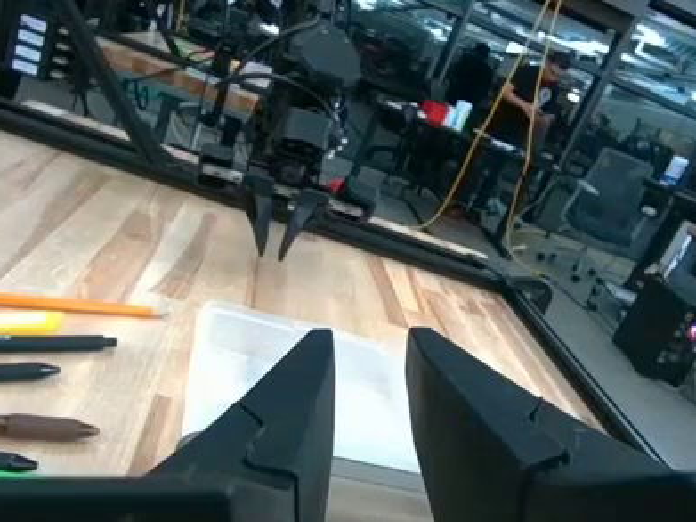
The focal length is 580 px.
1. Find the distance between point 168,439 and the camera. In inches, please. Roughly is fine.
13 inches
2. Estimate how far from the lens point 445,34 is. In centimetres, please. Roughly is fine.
459 centimetres
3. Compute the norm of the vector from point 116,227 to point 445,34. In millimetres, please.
4499 millimetres
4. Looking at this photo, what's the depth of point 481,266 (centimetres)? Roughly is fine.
85 centimetres
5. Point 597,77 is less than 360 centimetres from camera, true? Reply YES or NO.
NO
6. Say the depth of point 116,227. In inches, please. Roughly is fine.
22 inches
